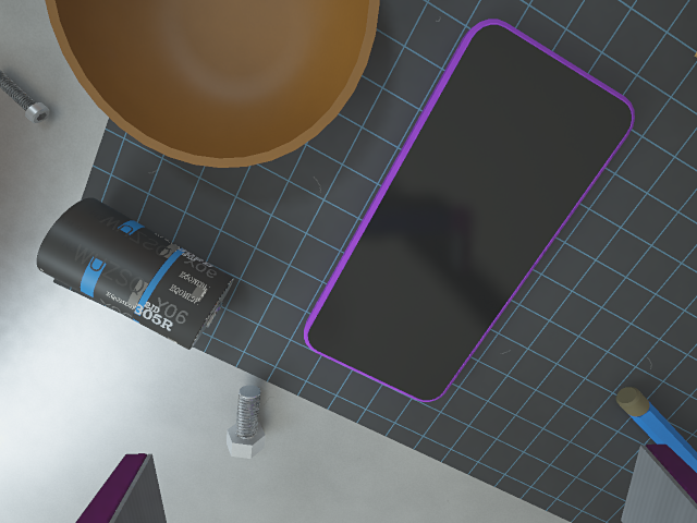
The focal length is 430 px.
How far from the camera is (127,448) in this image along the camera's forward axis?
0.22m

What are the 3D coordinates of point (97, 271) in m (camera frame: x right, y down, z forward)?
(-0.088, 0.004, 0.151)

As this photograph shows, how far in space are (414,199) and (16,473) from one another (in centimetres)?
24.3

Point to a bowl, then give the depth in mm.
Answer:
[218,70], 157 mm

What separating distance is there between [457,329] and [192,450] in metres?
0.14

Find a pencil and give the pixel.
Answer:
[655, 424]

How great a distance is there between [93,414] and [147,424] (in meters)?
0.03

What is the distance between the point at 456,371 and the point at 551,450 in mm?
72

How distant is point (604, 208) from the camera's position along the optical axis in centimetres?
17.4

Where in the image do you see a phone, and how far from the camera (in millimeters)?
[466,210], 167 millimeters

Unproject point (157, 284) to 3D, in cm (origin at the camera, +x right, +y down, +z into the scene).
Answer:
(-6.8, 0.8, 15.5)

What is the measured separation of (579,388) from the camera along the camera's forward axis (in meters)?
0.20

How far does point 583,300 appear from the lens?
186 millimetres

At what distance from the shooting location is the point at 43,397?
208 mm

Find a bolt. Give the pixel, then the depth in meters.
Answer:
[247, 425], 0.197 meters

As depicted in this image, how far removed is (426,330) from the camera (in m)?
0.18

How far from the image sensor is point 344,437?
0.21 m

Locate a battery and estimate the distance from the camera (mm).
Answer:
[133, 271], 153 mm

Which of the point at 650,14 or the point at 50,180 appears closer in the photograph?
the point at 650,14

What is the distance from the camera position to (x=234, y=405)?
20.7 centimetres

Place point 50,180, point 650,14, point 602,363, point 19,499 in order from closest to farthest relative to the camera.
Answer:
1. point 650,14
2. point 50,180
3. point 602,363
4. point 19,499

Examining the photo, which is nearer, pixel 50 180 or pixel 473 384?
pixel 50 180
